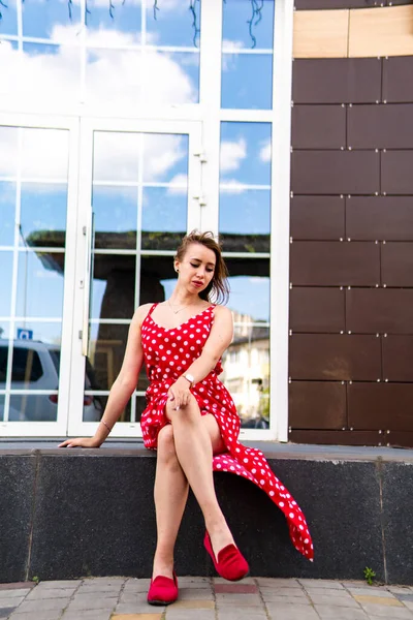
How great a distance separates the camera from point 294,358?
4.06m

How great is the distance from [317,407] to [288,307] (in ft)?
2.00

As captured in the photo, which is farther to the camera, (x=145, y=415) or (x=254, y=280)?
(x=254, y=280)

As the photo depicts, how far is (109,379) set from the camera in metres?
4.18

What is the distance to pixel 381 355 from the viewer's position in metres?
4.04

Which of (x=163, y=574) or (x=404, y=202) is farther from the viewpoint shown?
(x=404, y=202)

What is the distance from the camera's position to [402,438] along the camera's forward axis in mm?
3977

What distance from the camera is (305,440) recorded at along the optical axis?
3992mm

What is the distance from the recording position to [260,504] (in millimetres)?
2590

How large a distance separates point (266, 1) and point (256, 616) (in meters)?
3.75

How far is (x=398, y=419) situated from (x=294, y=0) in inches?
104

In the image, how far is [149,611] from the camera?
2129 millimetres

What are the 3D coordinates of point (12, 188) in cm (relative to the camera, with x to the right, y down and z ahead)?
(-121, -76, 432)

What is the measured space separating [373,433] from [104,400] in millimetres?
1600

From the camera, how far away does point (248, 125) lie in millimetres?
4379

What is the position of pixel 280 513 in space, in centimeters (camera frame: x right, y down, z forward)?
(28, 76, 259)

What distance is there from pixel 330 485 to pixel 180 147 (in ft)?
8.22

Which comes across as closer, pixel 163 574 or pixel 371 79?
pixel 163 574

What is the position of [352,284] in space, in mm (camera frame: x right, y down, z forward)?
(868, -150, 4090)

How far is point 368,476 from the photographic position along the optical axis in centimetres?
265

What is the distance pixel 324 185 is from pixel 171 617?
2818mm
